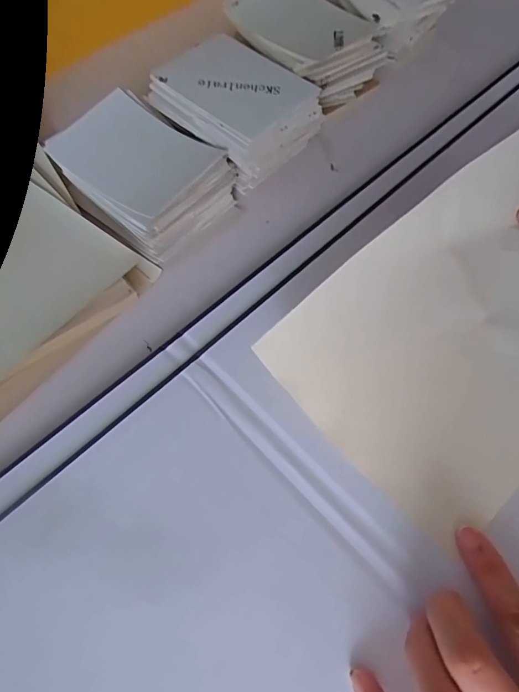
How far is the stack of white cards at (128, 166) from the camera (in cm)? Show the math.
Endpoints: (94, 105), (204, 229)
Actual size ≈ 12.6 cm
Apparent size = √((204 - 94)² + (229 - 105)²) = 166 px
Focal length ≈ 430 px
Depth = focal length · actual size / apparent size = 430 · 12.6 / 166 = 32.6 cm
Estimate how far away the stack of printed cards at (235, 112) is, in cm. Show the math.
Endpoints: (186, 51), (296, 154)
Actual size ≈ 12.2 cm
Apparent size = √((296 - 186)² + (154 - 51)²) = 151 px
Depth = focal length · actual size / apparent size = 430 · 12.2 / 151 = 34.7 cm
